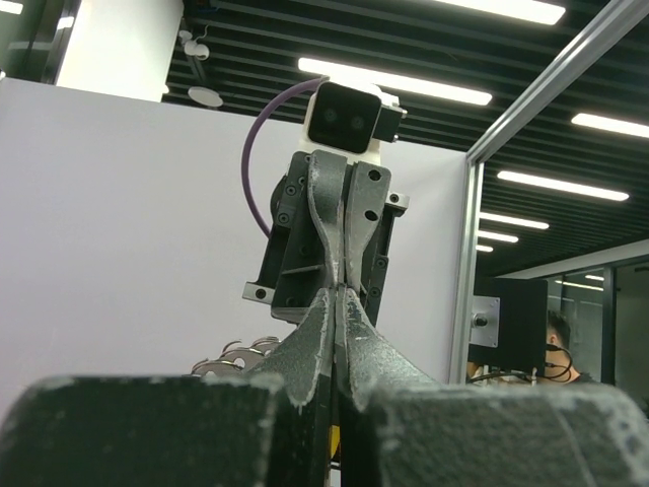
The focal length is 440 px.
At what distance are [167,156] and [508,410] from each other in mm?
959

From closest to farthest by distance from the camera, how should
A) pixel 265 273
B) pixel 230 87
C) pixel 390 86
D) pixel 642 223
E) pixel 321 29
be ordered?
pixel 265 273 < pixel 321 29 < pixel 390 86 < pixel 230 87 < pixel 642 223

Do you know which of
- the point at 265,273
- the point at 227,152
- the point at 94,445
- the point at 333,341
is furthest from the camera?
the point at 227,152

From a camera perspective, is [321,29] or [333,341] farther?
[321,29]

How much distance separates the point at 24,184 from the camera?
2.900ft

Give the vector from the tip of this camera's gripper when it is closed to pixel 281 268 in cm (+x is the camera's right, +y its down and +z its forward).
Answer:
(-2.8, -0.5, 9.5)

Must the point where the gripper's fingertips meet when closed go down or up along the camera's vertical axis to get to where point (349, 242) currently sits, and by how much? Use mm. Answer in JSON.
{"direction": "up", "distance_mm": 19}

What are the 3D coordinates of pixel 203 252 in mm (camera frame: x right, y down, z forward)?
(-239, 17, 879)

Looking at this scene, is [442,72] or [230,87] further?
[230,87]

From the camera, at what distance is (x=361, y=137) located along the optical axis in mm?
287

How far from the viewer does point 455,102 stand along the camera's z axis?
2.697 metres

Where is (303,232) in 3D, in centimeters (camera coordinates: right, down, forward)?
(-1.2, -0.6, 25.2)

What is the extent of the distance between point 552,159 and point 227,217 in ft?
10.481

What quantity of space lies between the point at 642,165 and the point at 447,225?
3128mm

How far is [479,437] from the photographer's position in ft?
0.099

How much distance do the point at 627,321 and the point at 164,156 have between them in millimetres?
5249

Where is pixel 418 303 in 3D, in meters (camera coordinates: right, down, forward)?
(0.194, 0.125, 0.898)

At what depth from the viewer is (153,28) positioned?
2067mm

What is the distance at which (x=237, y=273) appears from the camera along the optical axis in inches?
34.44

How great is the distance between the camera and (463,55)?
7.528 ft

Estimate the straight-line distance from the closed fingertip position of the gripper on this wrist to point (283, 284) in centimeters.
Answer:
9.6

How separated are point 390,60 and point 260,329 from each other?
2.042 meters

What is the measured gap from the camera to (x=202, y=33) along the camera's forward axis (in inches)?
96.09

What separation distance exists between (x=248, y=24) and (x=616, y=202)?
135.27 inches

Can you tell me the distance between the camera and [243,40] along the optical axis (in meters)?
2.440

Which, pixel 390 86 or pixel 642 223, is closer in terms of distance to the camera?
pixel 390 86

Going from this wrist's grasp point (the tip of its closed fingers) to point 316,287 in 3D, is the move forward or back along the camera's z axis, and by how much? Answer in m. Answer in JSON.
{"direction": "forward", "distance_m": 0.085}
